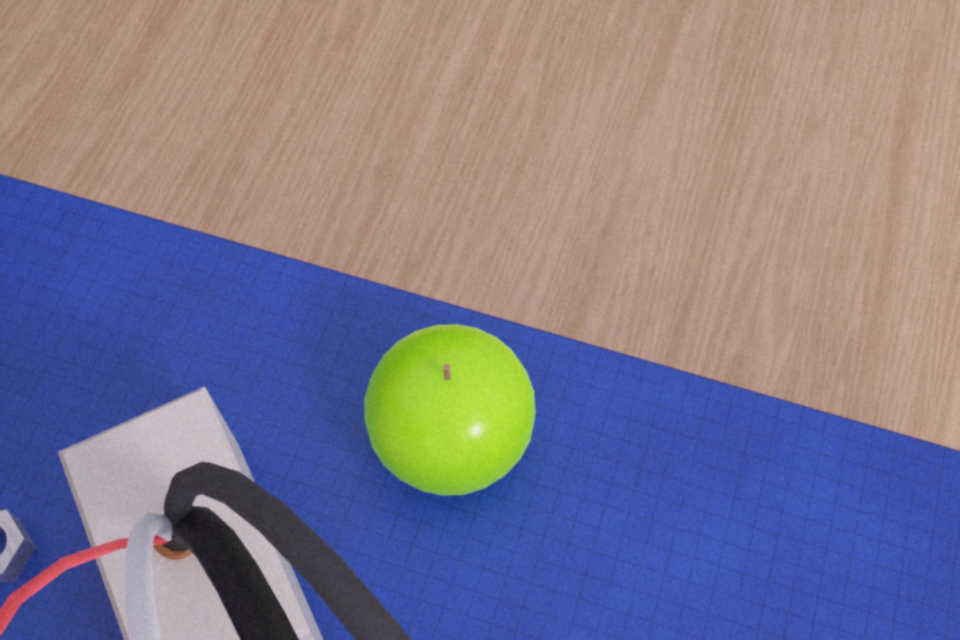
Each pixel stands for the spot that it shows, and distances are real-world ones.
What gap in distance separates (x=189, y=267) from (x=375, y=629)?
0.318 meters

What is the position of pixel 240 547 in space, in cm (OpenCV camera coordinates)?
(-6.9, 6.6, 31.1)

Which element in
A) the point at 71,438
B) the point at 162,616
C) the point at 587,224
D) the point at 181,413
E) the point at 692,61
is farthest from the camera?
the point at 692,61

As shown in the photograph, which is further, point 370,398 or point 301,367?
point 301,367

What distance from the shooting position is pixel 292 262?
0.499 meters

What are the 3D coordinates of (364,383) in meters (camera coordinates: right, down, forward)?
(-0.051, 0.028, 0.471)

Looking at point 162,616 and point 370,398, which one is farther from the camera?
point 370,398

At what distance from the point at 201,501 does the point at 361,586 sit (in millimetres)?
175

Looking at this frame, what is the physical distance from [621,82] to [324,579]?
130.5cm

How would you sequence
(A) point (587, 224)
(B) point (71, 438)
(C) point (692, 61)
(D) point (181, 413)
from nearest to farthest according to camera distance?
(D) point (181, 413) → (B) point (71, 438) → (A) point (587, 224) → (C) point (692, 61)

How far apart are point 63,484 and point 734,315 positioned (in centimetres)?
97.2

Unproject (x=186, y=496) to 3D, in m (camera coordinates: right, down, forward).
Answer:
(-0.083, 0.050, 0.303)

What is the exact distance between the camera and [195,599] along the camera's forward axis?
0.364 metres

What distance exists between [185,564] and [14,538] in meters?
0.101

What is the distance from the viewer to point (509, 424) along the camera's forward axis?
407mm

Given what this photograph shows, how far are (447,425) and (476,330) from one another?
0.045 m

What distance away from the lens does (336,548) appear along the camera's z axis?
1.438ft

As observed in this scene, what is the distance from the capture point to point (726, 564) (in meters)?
0.435

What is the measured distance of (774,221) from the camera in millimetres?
1353

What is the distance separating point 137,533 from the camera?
28.7cm

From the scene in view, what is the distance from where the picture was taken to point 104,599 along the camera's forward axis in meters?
0.429

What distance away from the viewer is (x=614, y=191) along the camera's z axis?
54.08 inches
